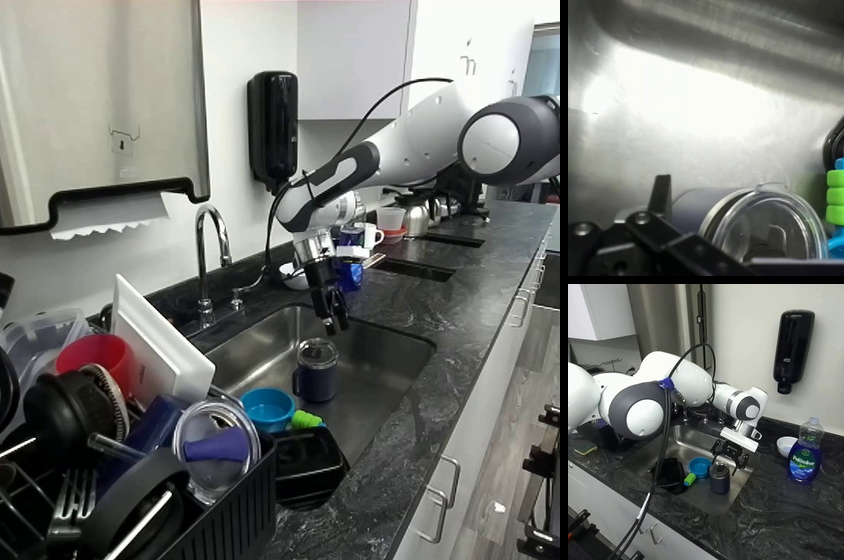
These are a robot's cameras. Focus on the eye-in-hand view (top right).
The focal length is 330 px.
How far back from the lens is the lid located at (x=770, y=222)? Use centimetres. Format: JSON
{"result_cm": 20.4}

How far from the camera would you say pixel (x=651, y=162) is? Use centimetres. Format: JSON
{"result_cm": 28.5}

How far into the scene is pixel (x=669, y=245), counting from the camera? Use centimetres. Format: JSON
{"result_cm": 9.2}

